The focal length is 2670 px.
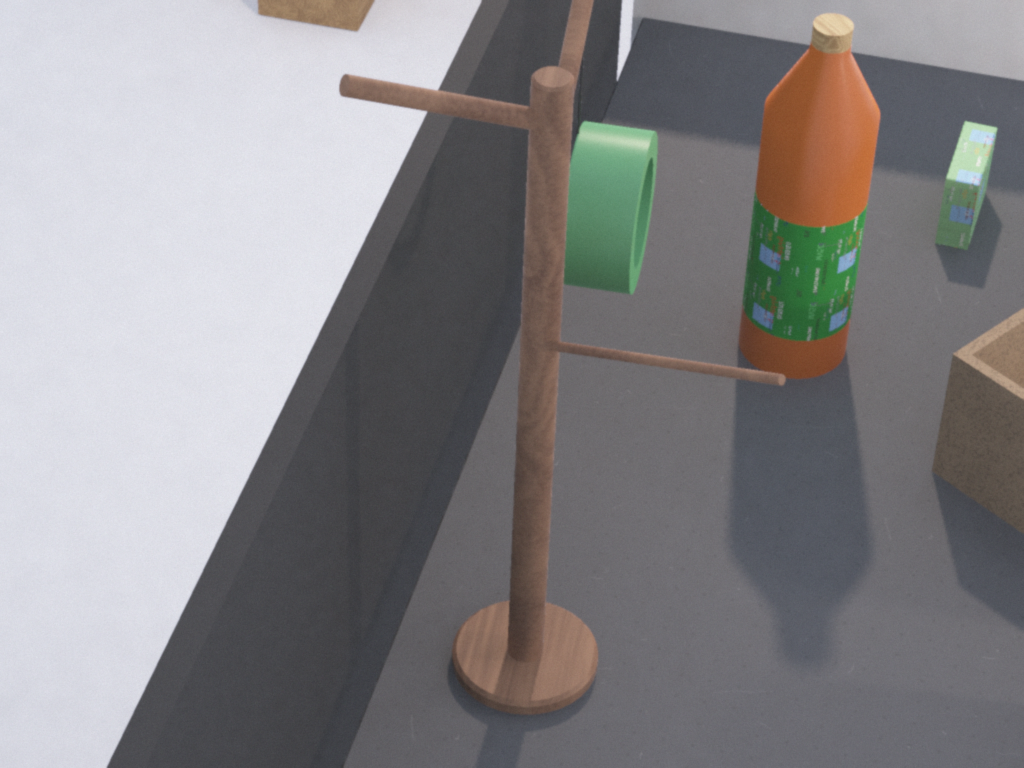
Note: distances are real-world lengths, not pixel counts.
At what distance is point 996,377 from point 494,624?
41.6 centimetres

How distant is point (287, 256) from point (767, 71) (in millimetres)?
1357

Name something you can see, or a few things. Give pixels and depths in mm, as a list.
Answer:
- box (965, 185): 2246 mm

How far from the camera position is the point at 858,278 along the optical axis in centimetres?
225.5

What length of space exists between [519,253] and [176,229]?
5.143 feet

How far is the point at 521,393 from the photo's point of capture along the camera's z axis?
173.4 cm

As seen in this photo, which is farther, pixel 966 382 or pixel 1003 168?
pixel 1003 168

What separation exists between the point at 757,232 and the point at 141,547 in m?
1.390

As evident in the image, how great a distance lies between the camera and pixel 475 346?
7.055 ft

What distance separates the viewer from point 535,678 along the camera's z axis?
1882 millimetres

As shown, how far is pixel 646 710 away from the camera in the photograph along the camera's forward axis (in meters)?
1.882

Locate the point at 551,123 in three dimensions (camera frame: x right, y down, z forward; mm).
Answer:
(23, -155, 1585)

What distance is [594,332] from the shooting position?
2.191m

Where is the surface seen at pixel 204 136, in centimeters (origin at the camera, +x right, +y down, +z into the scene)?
(-45.2, -36.4, 392.4)

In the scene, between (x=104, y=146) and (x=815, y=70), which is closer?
(x=815, y=70)

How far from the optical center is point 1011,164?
238.4 cm

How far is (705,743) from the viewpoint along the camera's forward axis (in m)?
1.860

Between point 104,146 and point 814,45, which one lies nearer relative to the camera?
point 814,45
